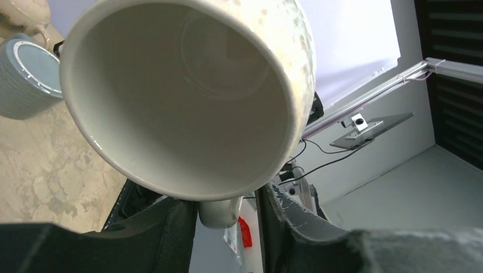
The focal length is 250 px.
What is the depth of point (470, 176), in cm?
264.5
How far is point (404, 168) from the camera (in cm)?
308.8
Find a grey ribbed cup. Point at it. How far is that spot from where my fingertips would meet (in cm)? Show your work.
Where the fingertips would meet: pixel (232, 180), depth ≈ 14.8 cm
Grey ribbed cup: pixel (31, 93), depth ≈ 35.4 cm
Forward = object depth - fingertip depth = 35.4 - 14.8 = 20.6 cm
Right of the fingertips ≈ -30.5 cm
Down from the fingertips ≈ -9.1 cm
Total distance = √(forward² + right² + down²) = √(20.6² + (-30.5)² + (-9.1)²) = 37.9 cm
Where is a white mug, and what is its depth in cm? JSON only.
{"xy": [187, 71], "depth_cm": 12.1}
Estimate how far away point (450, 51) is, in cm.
225.8
